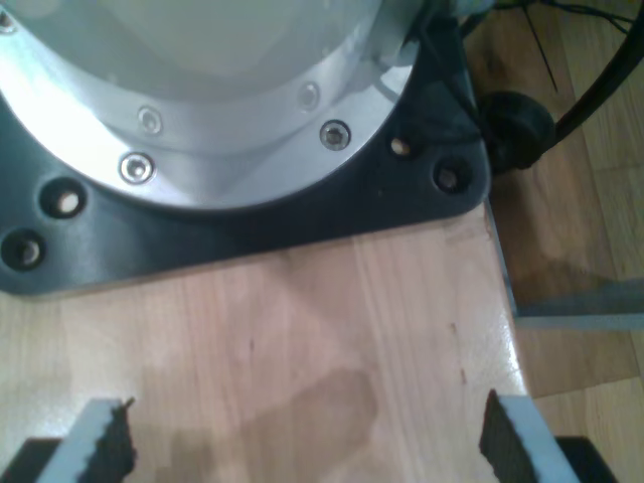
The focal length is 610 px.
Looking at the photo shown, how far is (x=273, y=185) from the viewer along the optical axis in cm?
16.0

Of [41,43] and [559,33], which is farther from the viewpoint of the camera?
[559,33]

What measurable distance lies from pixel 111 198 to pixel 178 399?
0.059 m

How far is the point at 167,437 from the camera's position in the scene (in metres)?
0.173

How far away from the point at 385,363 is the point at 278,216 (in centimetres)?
5.6

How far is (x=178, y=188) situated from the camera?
15.5 centimetres

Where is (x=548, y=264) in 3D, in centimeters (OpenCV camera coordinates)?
(35.0, 2.8, 95.6)

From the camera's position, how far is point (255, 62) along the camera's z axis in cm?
9.2

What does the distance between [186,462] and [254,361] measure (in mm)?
33

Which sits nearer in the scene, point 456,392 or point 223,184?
point 223,184

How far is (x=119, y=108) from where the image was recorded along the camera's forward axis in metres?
0.107

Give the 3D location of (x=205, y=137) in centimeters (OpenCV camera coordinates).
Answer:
(-2.3, -2.1, 11.8)

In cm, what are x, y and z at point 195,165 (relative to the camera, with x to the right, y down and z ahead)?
(-2.8, -1.8, 13.5)

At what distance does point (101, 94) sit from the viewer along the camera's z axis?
0.103 meters

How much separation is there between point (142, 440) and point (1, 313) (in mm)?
53

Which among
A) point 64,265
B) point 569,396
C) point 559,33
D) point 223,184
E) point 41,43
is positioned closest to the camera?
point 41,43

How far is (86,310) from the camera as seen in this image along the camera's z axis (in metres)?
0.175

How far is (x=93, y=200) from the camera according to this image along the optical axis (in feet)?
0.523

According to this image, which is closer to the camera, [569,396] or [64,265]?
[64,265]

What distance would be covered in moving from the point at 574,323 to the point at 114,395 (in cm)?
44.9

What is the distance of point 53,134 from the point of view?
160 mm

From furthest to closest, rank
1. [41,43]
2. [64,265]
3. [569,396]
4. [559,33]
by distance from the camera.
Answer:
[559,33]
[569,396]
[64,265]
[41,43]
